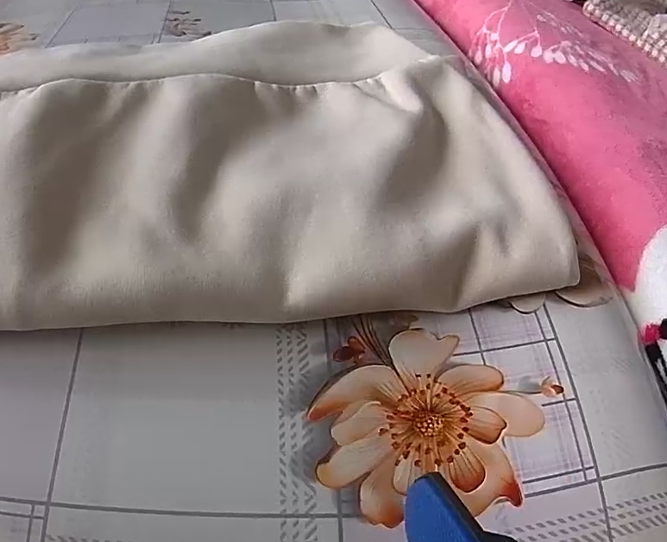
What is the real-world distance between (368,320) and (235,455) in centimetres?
8.1

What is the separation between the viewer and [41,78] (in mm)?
267

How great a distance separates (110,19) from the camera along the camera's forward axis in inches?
16.94

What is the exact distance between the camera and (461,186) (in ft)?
0.816

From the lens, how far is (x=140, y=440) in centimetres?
17.0

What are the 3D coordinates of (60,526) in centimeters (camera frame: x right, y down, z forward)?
(-8.6, 8.4, 14.3)

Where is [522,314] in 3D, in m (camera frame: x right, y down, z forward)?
(0.084, 0.016, 0.224)

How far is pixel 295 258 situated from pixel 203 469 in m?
0.088

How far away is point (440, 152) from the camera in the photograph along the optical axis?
267 mm

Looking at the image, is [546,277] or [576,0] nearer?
[546,277]

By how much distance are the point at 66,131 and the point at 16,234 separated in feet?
0.215

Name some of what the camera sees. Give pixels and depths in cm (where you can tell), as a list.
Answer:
- pink flowered blanket (625, 131)
- tablecloth (177, 458): 16.9 cm

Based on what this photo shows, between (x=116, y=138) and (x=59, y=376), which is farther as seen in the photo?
(x=116, y=138)

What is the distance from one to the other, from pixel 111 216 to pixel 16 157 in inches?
2.20

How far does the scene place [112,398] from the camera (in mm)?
179

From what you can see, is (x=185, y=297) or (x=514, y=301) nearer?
(x=185, y=297)

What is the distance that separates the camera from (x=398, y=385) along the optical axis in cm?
20.3

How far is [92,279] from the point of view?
18.4 centimetres
